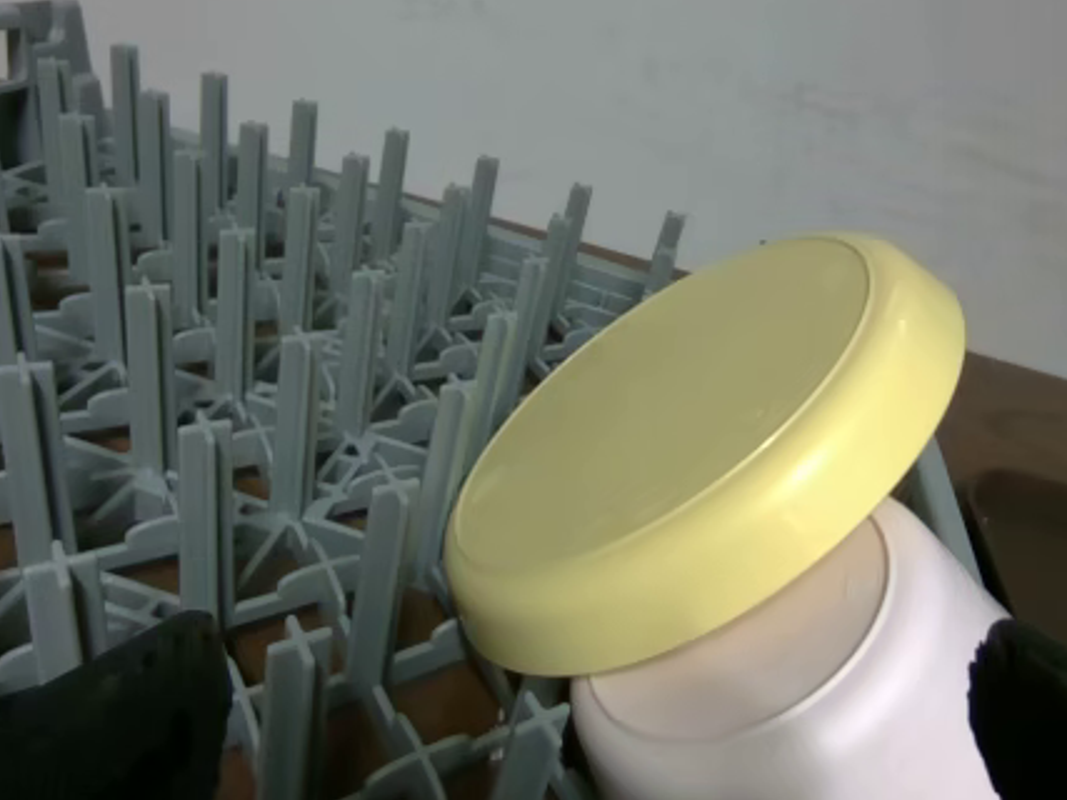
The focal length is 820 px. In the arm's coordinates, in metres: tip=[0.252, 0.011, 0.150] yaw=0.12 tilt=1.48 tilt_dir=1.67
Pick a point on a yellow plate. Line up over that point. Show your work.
Yellow plate: pixel (710, 443)
Spot straight below the gripper: below the image
Gap right in the image ≈ 0.037 m
Gap up in the image ≈ 0.100 m
Image right, in the arm's axes = (cos(yaw), sin(yaw)) = (cos(0.12), sin(0.12)) = (0.993, 0.120)
Image up, in the arm's axes = (-sin(yaw), cos(yaw)) = (-0.120, 0.993)
Move = gap right · image right + gap up · image up = 0.037 · (0.993, 0.120) + 0.100 · (-0.120, 0.993) = (0.025, 0.104) m
Target = tip + move = (0.252, 0.011) + (0.025, 0.104) = (0.277, 0.115) m
Distance to move = √(0.025² + 0.104²) = 0.107 m
Already lined up (within 0.02 m)? 0.107 ≥ 0.02, so no
